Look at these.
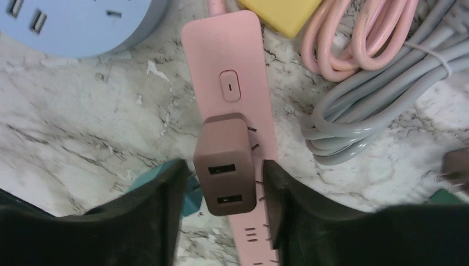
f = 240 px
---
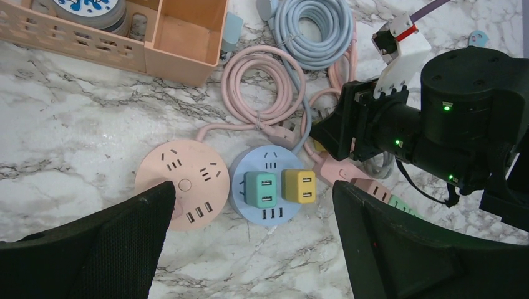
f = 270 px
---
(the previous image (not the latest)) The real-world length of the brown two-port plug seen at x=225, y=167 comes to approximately 0.056 metres.
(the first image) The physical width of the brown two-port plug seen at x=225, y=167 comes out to 0.027 metres.
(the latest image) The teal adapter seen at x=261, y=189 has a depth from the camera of 0.303 metres.
